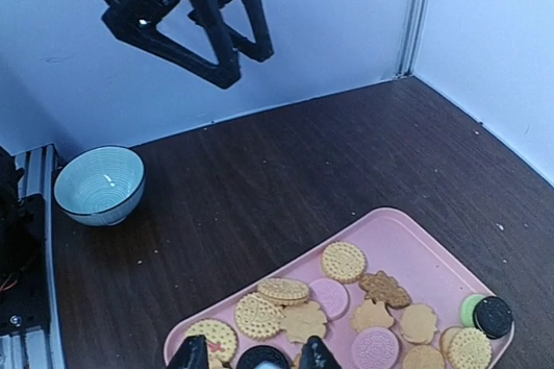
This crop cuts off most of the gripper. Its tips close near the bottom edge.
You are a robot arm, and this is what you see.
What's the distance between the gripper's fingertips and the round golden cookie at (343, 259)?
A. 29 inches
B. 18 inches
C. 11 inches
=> C
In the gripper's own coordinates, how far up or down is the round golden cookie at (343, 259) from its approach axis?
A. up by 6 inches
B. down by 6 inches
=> B
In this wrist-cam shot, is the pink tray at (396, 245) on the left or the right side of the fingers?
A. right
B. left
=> A
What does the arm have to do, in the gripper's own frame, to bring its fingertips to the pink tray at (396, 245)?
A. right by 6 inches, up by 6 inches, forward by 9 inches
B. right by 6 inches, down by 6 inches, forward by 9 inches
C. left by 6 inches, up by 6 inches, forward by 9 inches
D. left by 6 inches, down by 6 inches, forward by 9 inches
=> B
